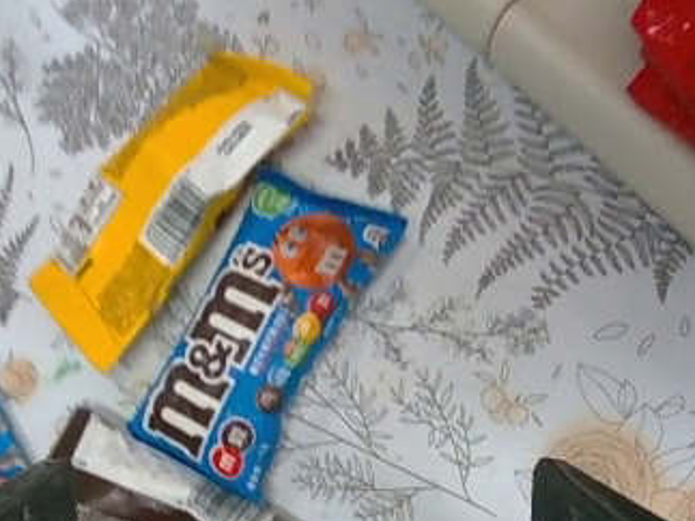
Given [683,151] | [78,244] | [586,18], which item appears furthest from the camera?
[78,244]

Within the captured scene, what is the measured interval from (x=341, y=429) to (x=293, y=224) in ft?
0.27

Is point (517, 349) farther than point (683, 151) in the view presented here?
Yes

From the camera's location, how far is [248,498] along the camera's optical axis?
30.8 cm

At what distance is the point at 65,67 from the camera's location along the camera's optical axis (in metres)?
0.38

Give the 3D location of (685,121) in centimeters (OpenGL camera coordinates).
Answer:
(11.0, 4.5, -28.9)

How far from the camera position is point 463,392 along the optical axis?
319 mm

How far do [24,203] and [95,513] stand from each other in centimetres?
14.3

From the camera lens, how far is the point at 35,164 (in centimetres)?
37.4

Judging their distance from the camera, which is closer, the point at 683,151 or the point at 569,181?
the point at 683,151

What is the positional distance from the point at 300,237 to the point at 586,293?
0.359 feet

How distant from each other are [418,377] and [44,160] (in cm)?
19.0

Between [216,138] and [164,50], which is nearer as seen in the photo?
[216,138]

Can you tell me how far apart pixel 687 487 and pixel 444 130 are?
16.3 centimetres

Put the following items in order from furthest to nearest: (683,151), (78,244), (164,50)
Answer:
(164,50), (78,244), (683,151)

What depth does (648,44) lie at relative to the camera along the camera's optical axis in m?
0.25

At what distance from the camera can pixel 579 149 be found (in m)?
0.34

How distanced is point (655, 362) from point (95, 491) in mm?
214

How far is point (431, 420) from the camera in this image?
0.32 meters

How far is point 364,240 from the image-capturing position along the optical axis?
32.4 cm

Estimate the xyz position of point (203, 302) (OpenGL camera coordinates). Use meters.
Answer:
(-0.056, -0.016, -0.324)

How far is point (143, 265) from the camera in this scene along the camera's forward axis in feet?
1.08

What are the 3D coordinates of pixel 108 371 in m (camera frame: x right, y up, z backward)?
(-0.099, -0.046, -0.344)
